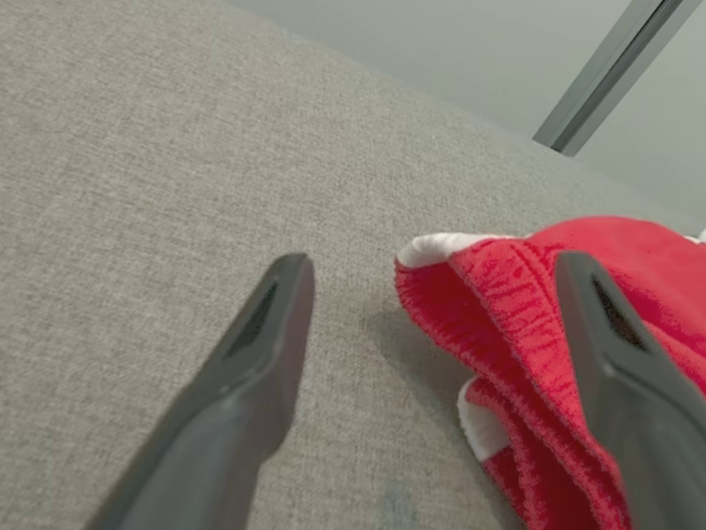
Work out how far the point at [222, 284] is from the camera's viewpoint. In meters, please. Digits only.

0.179

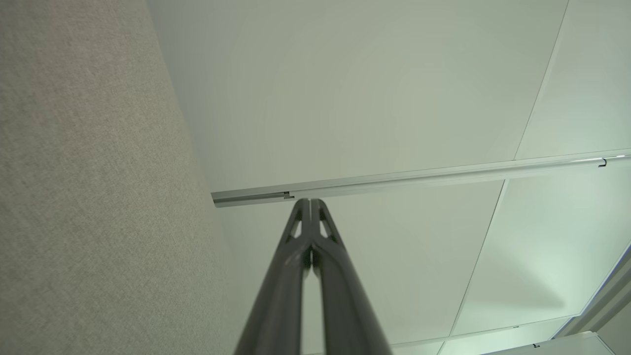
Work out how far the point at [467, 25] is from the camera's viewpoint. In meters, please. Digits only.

0.581

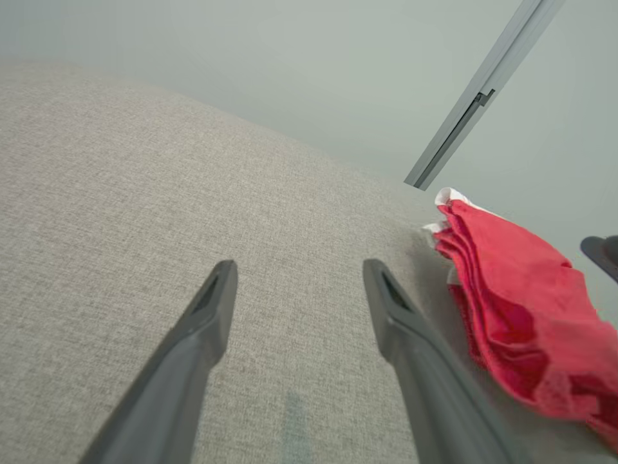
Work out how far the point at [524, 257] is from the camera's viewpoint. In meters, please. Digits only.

0.241

